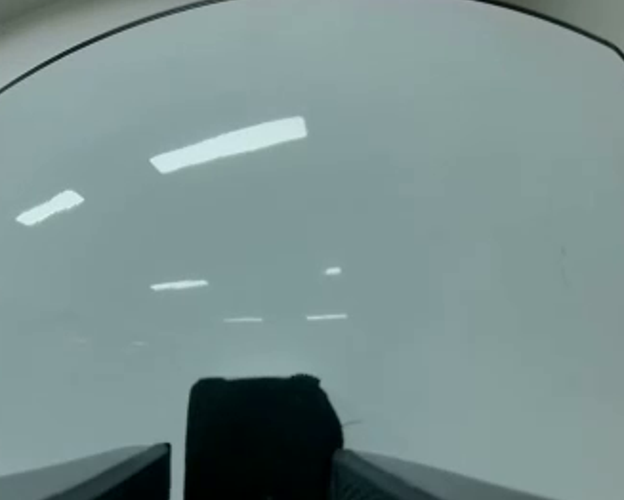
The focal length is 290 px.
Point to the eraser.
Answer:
(258, 466)

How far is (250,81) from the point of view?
0.232 metres

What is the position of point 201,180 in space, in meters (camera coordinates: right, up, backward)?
(-0.073, 0.049, -0.185)

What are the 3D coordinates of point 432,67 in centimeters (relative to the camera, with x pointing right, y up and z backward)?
(10.9, 16.1, -24.1)

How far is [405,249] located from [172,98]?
227 mm

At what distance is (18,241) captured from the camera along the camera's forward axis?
170mm

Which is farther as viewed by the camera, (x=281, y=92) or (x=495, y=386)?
(x=281, y=92)

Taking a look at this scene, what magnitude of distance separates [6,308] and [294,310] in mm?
227

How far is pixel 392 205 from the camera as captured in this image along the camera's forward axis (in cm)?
17.6

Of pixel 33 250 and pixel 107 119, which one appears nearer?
pixel 33 250

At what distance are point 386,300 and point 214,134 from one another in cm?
16.6

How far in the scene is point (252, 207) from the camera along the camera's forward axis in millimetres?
175

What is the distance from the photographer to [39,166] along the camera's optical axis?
0.676 feet

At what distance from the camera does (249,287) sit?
0.502 feet

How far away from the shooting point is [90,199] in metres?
0.183

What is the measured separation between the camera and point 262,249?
0.163 m

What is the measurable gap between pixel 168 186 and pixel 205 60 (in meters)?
0.159

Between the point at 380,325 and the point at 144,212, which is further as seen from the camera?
the point at 144,212
